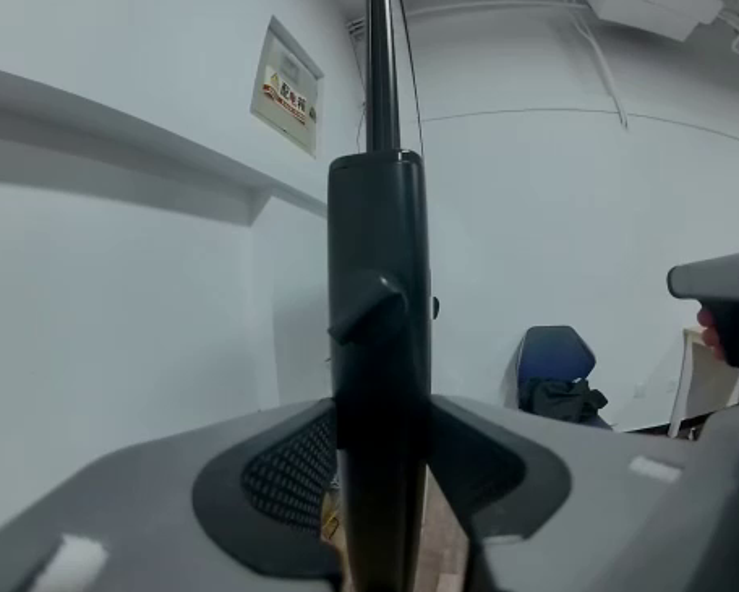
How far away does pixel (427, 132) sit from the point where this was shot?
Looks like 137.4 cm.

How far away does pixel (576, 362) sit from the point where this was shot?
Looks like 104.9 cm.

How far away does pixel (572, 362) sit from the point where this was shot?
Looks like 105.4 cm.

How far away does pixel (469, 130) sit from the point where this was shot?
Looks like 128.2 cm.

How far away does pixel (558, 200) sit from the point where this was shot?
Looks like 114.4 cm.

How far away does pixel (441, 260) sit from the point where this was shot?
Looks like 142.4 cm.

